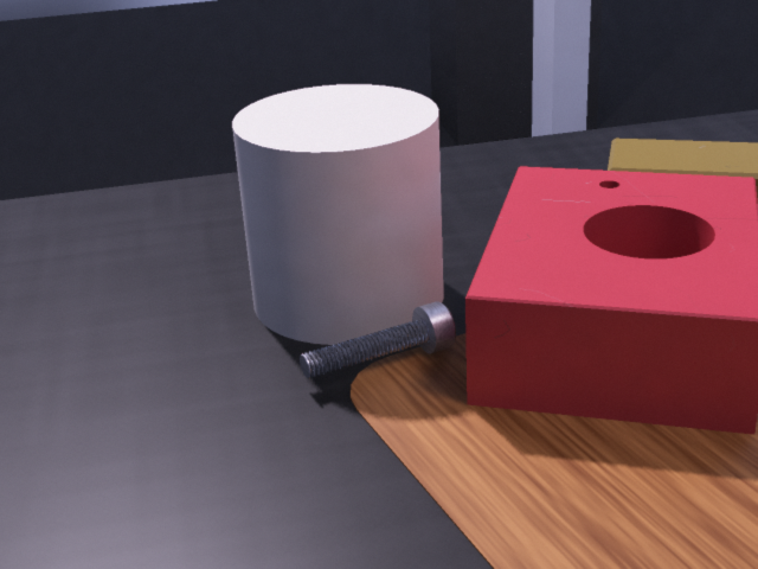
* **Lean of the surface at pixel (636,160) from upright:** 90°
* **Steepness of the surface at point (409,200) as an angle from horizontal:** 90°
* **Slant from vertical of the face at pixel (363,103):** 90°
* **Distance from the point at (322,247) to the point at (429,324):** 0.030 metres
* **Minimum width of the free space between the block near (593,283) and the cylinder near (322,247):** 0.015 metres
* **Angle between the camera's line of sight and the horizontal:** 27°
